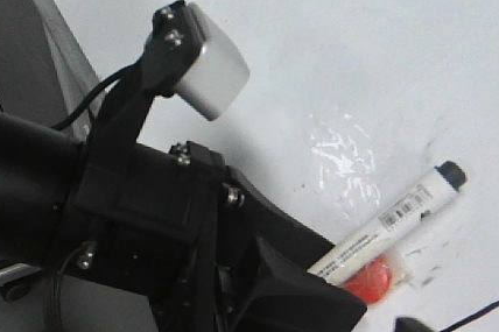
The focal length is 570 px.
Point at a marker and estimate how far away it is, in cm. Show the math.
Position in the image: (440, 185)
Edge pixels: (380, 214), (400, 239)
Span in the image = sqrt((400 - 380)^2 + (239 - 214)^2) = 32 px
Actual span ≈ 1.5 cm
Distance = focal length * actual span / span in the image = 570 * 1.5 / 32 = 26.7 cm
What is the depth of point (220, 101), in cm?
20.3
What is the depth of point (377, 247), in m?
0.270
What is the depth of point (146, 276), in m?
0.227
